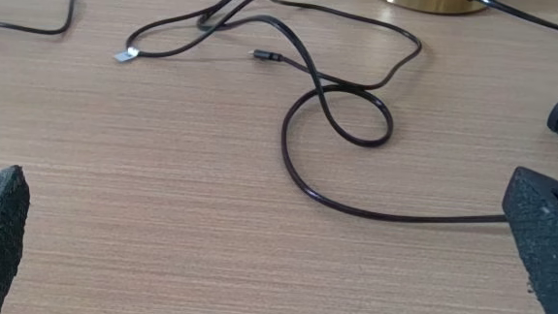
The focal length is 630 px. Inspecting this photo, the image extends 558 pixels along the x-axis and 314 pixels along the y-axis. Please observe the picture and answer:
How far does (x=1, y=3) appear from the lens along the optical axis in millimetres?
507

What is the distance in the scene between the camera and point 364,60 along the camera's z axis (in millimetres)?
484

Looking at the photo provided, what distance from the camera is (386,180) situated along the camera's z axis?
37.9 centimetres

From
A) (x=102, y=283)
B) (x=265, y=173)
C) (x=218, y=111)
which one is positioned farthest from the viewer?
(x=218, y=111)

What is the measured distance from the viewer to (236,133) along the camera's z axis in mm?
400

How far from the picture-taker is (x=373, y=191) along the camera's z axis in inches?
14.57

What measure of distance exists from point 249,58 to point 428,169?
16.0 centimetres

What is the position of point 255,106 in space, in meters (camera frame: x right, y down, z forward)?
(-0.016, -0.033, 0.425)

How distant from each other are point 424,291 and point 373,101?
6.36 inches

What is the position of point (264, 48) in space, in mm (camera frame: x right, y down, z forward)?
(-12, -81, 484)

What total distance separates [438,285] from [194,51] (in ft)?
0.836

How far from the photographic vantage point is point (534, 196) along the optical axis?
116mm

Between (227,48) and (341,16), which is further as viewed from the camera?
(341,16)

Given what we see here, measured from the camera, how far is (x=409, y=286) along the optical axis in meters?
0.316

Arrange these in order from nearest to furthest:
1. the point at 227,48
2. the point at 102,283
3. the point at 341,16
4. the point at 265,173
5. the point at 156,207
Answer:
the point at 102,283
the point at 156,207
the point at 265,173
the point at 227,48
the point at 341,16

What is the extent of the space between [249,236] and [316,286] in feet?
0.149

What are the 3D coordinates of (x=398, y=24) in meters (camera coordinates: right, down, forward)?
(0.096, -0.107, 0.534)

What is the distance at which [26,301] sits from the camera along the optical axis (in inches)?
11.06

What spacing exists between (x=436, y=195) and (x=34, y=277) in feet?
0.747

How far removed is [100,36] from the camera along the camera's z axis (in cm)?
48.0

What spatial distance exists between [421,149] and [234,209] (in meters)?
0.133

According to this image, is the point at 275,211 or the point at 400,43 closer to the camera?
the point at 275,211

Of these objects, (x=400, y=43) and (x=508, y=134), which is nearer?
(x=508, y=134)
